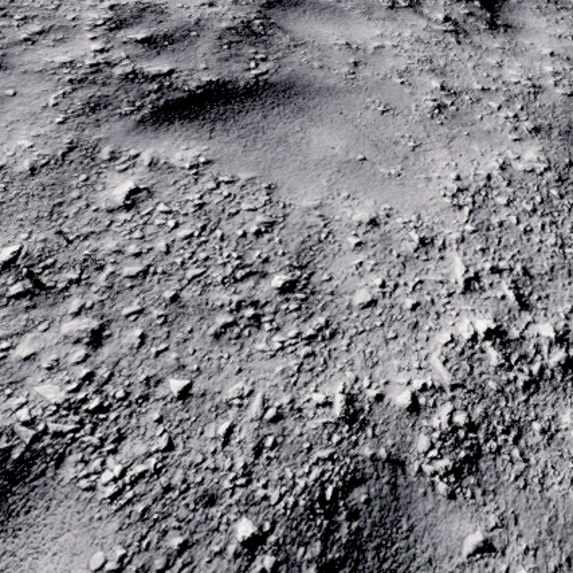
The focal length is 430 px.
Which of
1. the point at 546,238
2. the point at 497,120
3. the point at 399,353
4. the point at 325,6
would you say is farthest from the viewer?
the point at 325,6

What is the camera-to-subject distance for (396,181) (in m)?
2.40

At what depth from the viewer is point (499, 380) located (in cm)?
171

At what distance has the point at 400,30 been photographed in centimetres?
368

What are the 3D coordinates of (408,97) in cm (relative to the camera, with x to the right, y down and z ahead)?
(81, -126, 301)

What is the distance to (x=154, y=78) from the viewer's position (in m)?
2.62

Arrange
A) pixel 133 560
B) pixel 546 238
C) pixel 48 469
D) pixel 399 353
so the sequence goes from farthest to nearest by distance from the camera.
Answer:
pixel 546 238 → pixel 399 353 → pixel 48 469 → pixel 133 560

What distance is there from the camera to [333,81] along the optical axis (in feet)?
9.74

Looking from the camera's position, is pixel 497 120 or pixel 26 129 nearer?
pixel 26 129

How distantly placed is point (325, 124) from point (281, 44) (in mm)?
951

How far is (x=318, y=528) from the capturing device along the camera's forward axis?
126 centimetres

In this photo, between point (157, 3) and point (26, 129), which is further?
point (157, 3)

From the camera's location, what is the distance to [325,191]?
2251mm

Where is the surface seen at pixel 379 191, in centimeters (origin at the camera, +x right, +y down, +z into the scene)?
(48, -50, 233)

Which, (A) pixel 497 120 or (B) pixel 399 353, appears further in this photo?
(A) pixel 497 120

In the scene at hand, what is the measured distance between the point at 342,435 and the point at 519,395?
75 cm

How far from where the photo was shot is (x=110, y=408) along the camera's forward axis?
1.37 metres

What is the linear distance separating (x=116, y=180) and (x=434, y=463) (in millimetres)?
1808

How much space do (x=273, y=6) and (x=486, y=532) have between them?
12.5ft

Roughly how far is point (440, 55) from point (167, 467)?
358 centimetres

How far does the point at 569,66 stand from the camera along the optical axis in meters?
3.80

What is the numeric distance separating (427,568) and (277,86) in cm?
266

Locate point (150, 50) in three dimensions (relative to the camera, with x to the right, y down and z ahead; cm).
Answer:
(-87, -150, 281)
